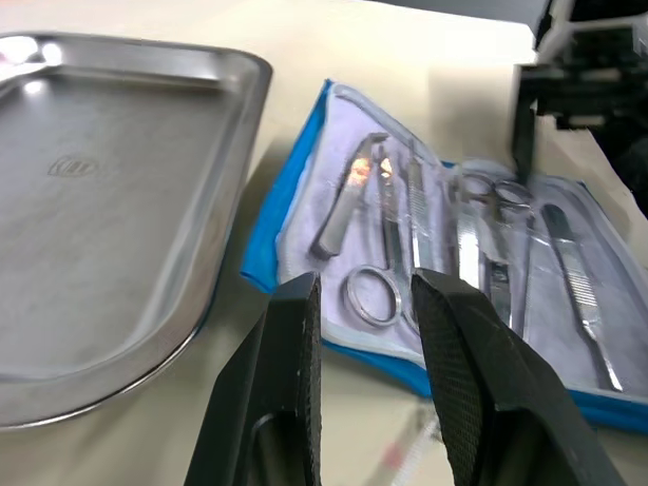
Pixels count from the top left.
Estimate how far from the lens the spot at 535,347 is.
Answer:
0.152 m.
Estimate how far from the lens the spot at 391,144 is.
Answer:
0.221 m.
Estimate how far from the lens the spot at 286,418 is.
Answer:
0.058 m.
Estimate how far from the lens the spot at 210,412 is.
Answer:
0.062 m.
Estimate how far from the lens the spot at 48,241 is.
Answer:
0.186 m.
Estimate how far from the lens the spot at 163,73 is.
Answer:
0.330 m.
